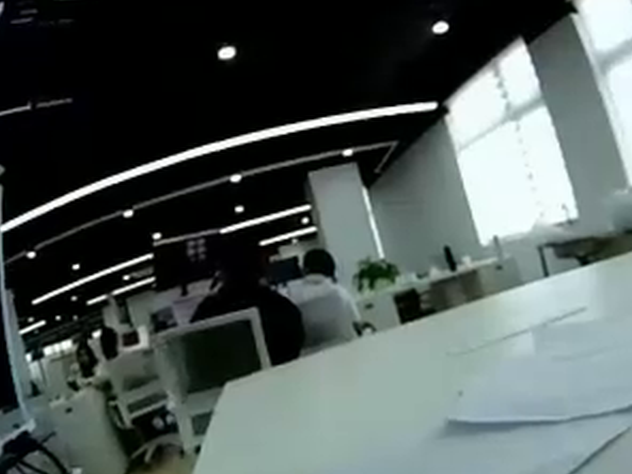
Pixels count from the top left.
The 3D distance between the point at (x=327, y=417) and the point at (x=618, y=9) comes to 3.31 meters.
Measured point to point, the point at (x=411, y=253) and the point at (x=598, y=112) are 3.76 meters apart.
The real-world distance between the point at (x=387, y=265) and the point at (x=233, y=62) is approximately 2.23 meters.
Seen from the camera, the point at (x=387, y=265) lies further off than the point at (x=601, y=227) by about 1.02 meters.
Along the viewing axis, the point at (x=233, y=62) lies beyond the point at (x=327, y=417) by 2.83 meters.
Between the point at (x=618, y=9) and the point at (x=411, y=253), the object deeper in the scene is the point at (x=411, y=253).
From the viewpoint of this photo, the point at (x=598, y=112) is 2.80 meters away.
